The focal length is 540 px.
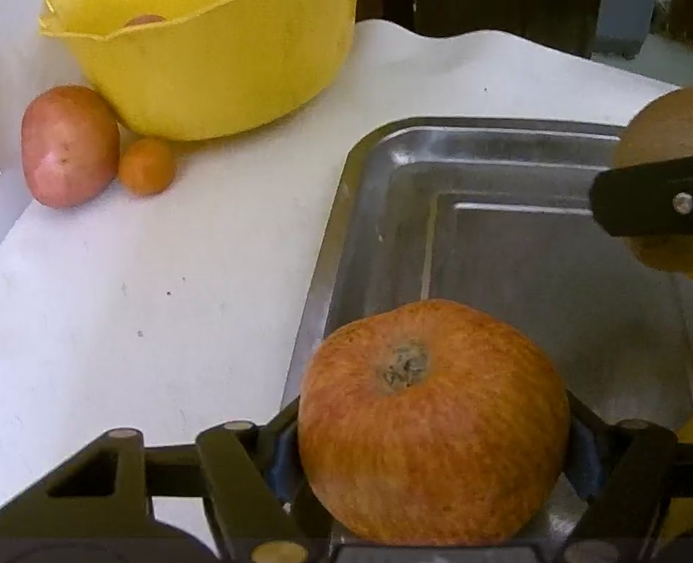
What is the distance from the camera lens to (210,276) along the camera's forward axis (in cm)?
24.0

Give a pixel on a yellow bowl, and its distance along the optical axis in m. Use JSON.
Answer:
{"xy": [218, 63], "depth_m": 0.237}

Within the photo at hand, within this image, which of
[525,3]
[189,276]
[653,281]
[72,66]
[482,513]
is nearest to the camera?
[482,513]

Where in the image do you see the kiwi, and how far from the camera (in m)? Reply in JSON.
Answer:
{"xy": [691, 127], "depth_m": 0.116}

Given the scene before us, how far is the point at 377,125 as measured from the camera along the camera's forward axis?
0.988 ft

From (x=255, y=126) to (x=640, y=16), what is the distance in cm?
174.1

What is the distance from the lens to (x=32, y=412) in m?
0.20

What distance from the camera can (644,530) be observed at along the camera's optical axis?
0.06 meters

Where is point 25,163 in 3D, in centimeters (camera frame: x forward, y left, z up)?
(24.7, 17.8, 6.1)

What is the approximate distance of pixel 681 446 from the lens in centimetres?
8.3

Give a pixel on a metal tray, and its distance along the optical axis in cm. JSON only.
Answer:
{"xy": [504, 177], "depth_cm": 25.7}

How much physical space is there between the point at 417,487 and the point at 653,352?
141 millimetres

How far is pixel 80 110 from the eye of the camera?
0.25 m

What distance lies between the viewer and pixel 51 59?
296mm

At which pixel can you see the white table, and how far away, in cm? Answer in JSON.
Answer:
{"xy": [74, 314], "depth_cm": 23.4}

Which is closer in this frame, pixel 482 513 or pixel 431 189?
pixel 482 513

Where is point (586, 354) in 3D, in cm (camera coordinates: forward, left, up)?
(19.0, -9.2, -2.9)

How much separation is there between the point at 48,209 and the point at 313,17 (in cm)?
19.4

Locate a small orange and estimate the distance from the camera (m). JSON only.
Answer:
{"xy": [146, 165], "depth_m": 0.271}

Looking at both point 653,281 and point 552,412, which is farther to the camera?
point 653,281

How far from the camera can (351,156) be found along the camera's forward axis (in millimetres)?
262

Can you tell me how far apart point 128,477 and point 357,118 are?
0.869ft

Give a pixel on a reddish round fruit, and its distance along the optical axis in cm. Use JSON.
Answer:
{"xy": [69, 145], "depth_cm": 24.5}
